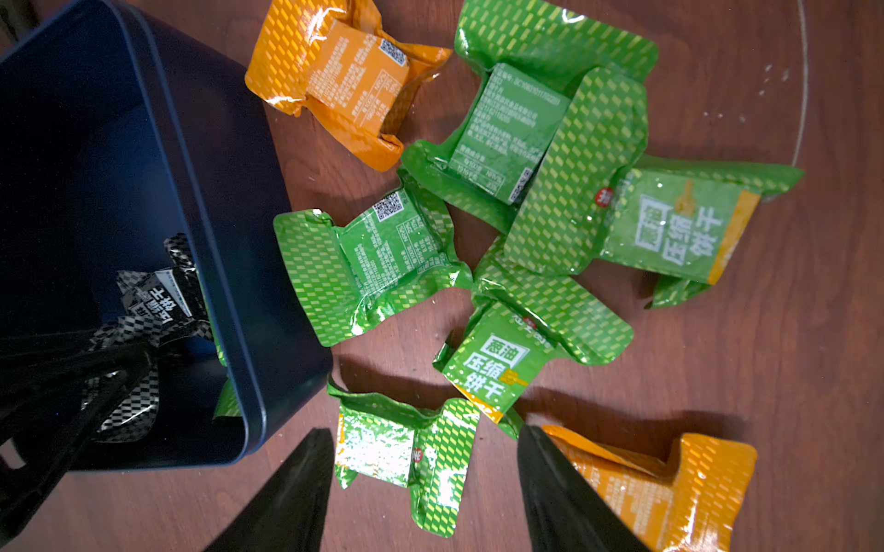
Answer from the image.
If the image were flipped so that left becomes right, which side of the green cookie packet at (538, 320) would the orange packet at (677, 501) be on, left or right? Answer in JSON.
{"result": "left"}
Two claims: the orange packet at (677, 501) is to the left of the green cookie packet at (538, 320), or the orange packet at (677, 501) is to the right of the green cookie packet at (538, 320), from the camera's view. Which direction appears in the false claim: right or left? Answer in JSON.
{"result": "left"}
